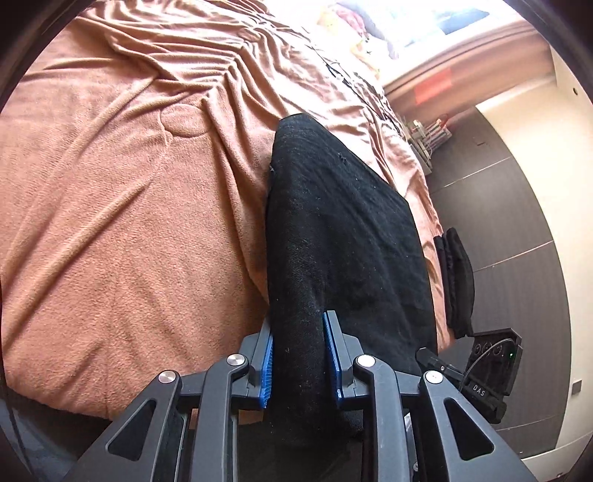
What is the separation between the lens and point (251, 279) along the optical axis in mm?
165

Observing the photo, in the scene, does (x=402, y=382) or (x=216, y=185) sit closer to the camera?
(x=402, y=382)

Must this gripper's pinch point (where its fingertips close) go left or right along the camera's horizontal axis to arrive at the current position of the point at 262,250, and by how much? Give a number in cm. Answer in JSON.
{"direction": "left", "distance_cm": 2.7}

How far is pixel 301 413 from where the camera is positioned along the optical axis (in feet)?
0.277

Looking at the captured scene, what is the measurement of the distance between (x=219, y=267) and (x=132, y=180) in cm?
9.0

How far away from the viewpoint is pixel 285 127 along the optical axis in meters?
0.178

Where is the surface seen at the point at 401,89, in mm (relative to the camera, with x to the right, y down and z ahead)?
(764, -1219, 1216)

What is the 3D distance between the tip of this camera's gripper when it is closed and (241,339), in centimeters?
4.6

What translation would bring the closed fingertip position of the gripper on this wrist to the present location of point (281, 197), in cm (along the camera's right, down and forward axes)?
(-1.0, -7.1, 0.6)

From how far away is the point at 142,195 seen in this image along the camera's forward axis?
0.125 m

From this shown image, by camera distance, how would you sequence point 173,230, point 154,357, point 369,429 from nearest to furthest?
1. point 369,429
2. point 154,357
3. point 173,230

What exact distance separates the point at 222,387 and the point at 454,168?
1957 mm

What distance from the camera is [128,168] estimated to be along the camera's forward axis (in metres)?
0.119

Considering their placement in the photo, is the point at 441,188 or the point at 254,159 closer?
the point at 254,159

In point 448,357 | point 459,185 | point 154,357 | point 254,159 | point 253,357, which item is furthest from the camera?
point 459,185

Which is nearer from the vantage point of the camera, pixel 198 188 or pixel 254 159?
pixel 198 188

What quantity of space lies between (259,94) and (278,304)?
0.284 metres

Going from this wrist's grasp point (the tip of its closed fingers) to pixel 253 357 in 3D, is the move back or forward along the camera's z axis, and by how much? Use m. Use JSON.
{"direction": "back", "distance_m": 0.049}

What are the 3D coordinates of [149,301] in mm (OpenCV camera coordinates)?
(-86, 27, 112)

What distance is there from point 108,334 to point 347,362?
0.124 metres

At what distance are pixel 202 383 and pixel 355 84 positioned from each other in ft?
2.730

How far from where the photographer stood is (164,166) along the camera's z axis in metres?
0.143

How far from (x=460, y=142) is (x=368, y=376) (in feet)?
6.805

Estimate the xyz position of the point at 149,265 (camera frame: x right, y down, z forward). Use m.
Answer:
(-0.090, 0.006, 0.117)

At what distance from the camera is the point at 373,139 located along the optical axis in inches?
19.60

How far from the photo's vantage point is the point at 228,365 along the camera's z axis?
73 mm

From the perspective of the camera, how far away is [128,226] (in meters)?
0.114
